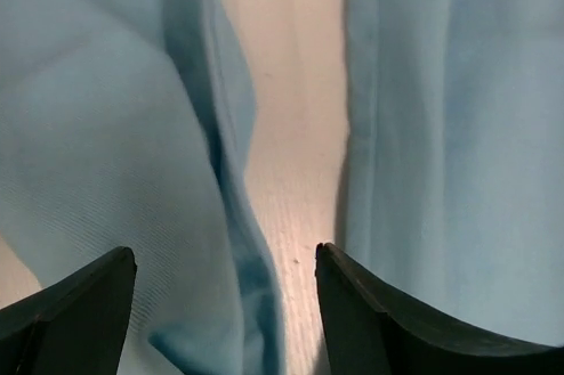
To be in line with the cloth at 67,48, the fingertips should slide 80 mm to the left.
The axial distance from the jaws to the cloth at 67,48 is 119 mm.
